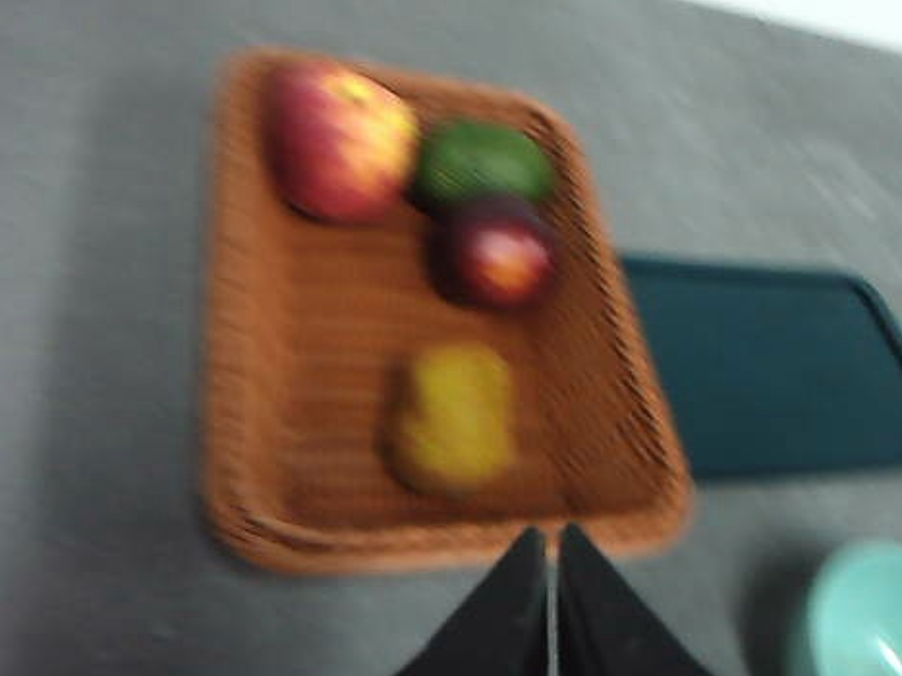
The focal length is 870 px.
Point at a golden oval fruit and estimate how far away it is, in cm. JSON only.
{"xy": [452, 422], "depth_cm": 36.2}
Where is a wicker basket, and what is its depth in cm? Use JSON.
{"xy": [306, 456], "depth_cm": 37.9}
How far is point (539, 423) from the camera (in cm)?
44.0
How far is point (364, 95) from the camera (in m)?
0.435
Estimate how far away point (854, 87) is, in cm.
85.5
